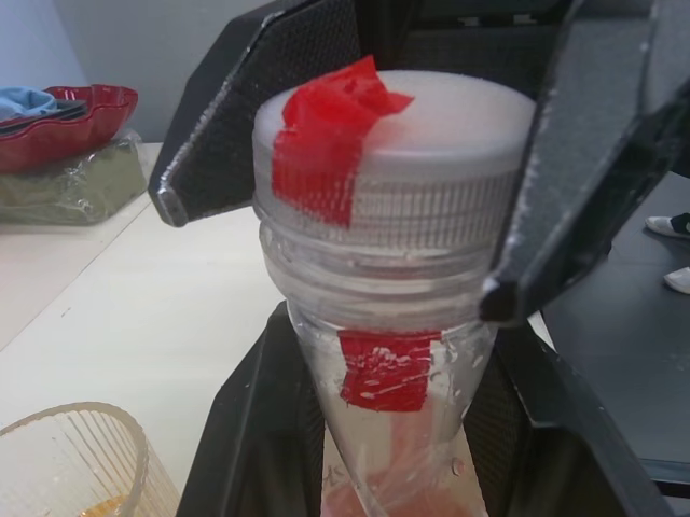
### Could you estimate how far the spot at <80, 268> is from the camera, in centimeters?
about 39.2 centimeters

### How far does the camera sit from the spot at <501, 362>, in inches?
about 2.4 inches

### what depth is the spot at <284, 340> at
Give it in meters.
about 0.065 meters

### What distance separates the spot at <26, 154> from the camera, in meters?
about 0.416 meters

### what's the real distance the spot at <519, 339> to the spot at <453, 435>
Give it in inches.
about 0.7 inches

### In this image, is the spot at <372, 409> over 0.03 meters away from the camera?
yes

